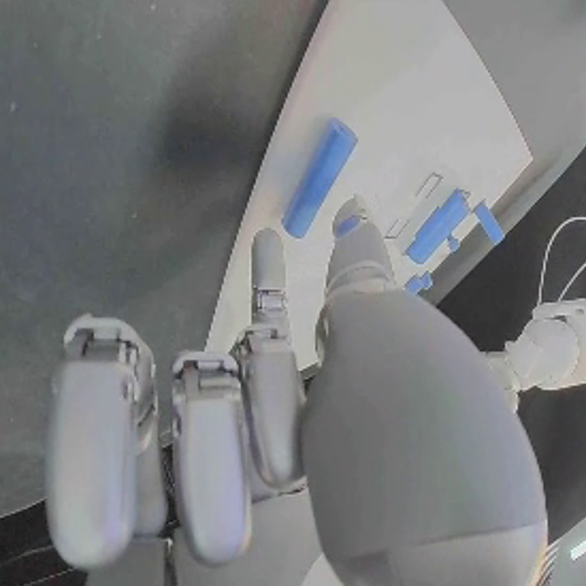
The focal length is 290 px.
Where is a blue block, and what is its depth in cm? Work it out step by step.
Pixel: (322, 175)
Edges: (290, 235), (344, 126)
Span in pixels = √((344 - 290)² + (235 - 126)²) = 122 px
Physical span ≈ 5.0 cm
Depth = focal length · physical span / span in pixels = 290 · 5.0 / 122 = 11.9 cm
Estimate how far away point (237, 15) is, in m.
0.066
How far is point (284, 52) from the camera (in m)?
0.085
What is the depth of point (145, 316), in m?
0.147
